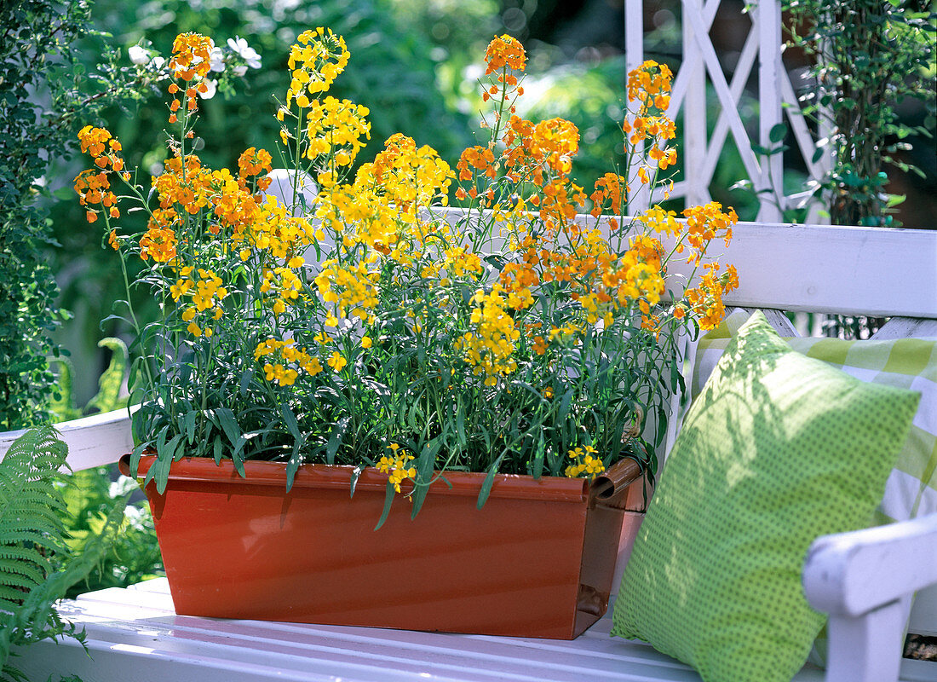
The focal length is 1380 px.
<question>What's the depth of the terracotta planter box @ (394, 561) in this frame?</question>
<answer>5.2 feet</answer>
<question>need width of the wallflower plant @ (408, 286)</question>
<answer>2.3 feet</answer>
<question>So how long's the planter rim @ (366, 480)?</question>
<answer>1.8 feet</answer>
